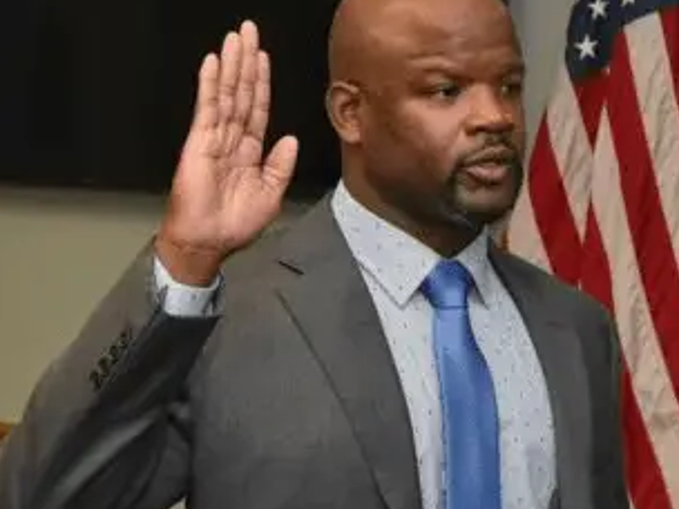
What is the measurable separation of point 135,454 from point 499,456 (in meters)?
0.36

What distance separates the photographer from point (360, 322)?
1.57 metres

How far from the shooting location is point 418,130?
61.6 inches

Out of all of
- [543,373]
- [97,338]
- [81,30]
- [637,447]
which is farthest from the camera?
[81,30]

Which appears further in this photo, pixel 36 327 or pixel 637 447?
pixel 36 327

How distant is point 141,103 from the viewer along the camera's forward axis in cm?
353

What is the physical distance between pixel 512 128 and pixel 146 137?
2.05 m

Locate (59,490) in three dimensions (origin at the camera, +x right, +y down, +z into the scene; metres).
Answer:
(-0.24, 0.20, 1.39)

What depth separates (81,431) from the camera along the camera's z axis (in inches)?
54.4

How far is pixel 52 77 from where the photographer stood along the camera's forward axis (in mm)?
3614

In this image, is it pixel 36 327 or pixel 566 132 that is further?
pixel 36 327

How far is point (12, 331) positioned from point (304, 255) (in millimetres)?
2235

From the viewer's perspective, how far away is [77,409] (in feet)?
4.50

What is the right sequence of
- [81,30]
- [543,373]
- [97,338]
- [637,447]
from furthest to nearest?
[81,30] → [637,447] → [543,373] → [97,338]

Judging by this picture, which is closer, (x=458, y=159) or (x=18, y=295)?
(x=458, y=159)

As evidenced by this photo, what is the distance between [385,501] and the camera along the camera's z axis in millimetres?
1484

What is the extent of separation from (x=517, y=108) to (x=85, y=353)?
50 cm

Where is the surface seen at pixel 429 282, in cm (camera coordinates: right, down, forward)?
(9, 3, 163)

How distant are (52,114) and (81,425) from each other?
91.4 inches

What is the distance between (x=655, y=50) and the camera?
8.97ft

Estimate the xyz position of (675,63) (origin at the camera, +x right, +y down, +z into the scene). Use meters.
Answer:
(0.54, -0.31, 2.73)

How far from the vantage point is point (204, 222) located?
1354 mm

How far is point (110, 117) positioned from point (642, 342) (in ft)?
4.48
